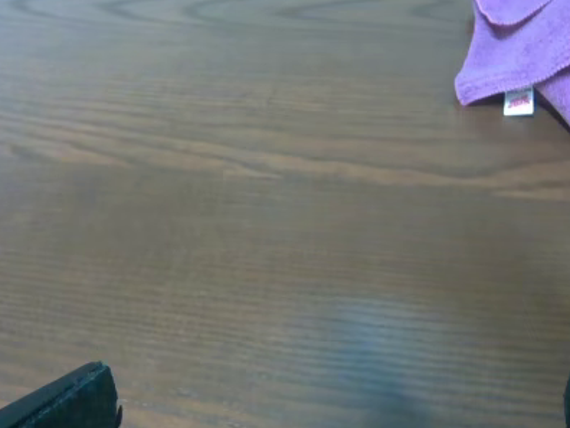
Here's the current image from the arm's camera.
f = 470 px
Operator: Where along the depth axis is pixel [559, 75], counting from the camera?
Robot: Approximately 30.7 cm.
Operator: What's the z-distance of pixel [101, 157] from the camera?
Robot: It's roughly 35.0 cm from the lens.
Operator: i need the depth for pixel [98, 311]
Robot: I'd estimate 25.9 cm.
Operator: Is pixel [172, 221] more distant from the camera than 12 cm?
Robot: yes
